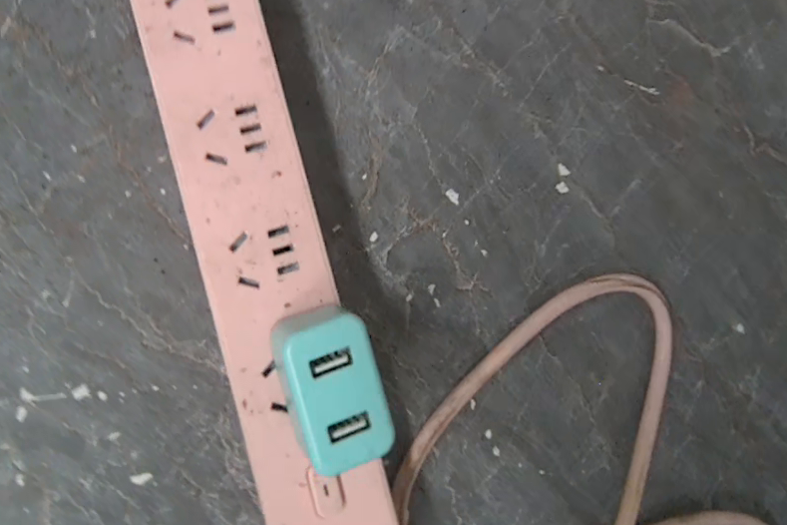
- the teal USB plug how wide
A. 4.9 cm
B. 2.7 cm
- B
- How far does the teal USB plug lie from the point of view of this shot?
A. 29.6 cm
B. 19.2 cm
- B
